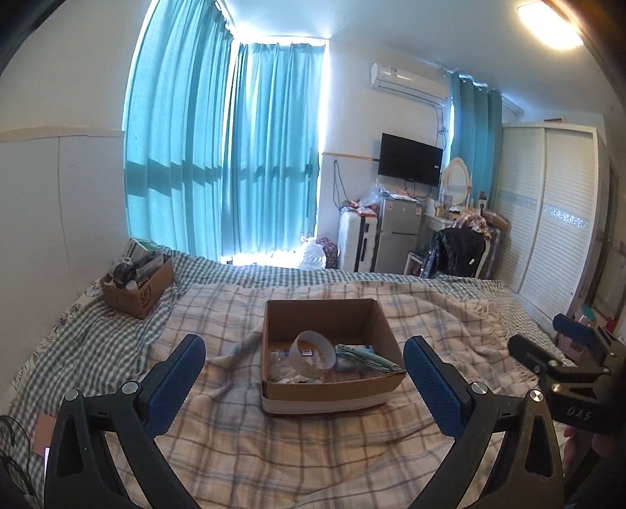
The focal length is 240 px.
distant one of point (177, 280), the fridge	The fridge
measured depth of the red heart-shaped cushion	Not in frame
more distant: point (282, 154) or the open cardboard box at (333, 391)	Point (282, 154)
